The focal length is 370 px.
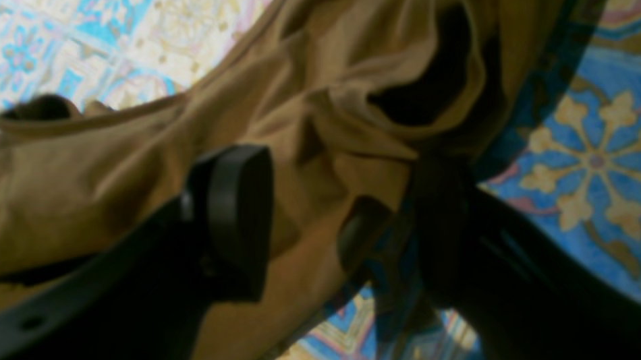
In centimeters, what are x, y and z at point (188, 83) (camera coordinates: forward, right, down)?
(24.8, -8.5, -6.2)

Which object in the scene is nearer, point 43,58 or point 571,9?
point 571,9

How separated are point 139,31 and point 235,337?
0.23 metres

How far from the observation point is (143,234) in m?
0.08

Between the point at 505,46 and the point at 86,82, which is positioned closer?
the point at 505,46

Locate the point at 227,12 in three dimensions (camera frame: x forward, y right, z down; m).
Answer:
(0.252, -0.061, -0.110)

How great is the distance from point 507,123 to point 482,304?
11.0 cm

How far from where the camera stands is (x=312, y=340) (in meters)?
0.17

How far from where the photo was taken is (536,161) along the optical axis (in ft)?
0.51

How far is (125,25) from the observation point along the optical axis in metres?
0.29

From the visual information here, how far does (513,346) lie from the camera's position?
0.232 ft

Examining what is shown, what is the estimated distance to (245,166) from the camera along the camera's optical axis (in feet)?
0.29

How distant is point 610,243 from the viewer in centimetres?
13.7

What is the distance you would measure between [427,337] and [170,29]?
257mm

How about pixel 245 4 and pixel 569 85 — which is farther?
pixel 245 4

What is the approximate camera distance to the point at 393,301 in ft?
0.53

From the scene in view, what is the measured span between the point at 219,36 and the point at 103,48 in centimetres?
10.9
